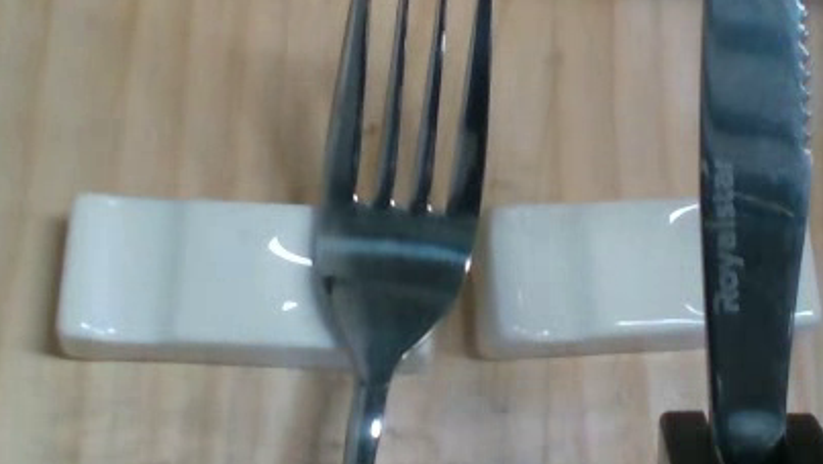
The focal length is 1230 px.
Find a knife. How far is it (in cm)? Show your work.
Position in the image: (754, 184)
Endpoints: (701, 140), (807, 140)
Span in the image = 807 - 701 = 106 px
True span ~ 1.4 cm
Distance = focal length * true span / span in the image = 1230 * 1.4 / 106 = 16.2 cm
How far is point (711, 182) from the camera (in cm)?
16.3
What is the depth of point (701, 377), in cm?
27.6
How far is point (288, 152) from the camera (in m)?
0.27
